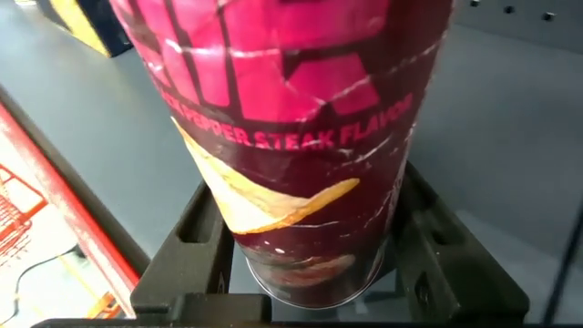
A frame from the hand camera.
- When you look at this picture and think about how far things are from the camera, which would you say is nearer, point x=291, y=222 or point x=432, y=148?
= point x=291, y=222
- Give me the range from the camera to point x=66, y=16. In centimeters, please. Just the number.
= 29.9
- point x=452, y=153 vs point x=357, y=265, which is further away
= point x=452, y=153
- Tell me how far into the scene point x=37, y=35 sits, measured from the camera. In centimeters, please. Just the number.
= 36.2
- What's the camera depth reading for point x=479, y=138 (centimeters)? Just the number.
= 19.3
